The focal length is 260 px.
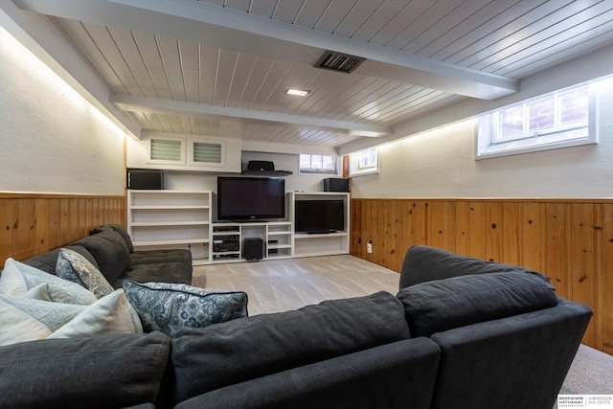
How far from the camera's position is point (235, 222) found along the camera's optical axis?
464 centimetres

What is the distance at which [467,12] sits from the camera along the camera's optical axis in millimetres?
1523

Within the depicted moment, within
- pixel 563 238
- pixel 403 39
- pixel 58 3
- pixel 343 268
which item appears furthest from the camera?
pixel 343 268

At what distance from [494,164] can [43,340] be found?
11.1ft

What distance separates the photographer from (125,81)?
2438 millimetres

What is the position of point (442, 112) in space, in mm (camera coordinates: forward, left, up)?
(3145, -1630, 1106)

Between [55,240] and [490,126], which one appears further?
[490,126]

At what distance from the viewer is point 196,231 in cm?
465

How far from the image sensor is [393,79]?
214 centimetres

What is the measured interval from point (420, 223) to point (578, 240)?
5.39 feet

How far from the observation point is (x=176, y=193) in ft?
14.6

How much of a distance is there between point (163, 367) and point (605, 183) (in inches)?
115

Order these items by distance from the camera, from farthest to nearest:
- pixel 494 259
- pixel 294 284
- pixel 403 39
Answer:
pixel 294 284
pixel 494 259
pixel 403 39

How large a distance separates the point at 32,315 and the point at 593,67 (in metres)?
3.34

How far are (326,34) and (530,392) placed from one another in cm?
211

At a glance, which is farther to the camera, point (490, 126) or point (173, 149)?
point (173, 149)

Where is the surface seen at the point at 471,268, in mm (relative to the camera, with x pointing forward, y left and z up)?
(1475, -932, -362)

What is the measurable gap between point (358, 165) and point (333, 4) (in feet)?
12.6

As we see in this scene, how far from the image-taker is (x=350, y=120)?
11.9 ft

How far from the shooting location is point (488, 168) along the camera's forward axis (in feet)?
9.04

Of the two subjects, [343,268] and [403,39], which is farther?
[343,268]

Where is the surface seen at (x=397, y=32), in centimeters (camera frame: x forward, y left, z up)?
(170, -59, 112)

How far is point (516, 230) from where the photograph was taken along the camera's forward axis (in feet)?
8.11
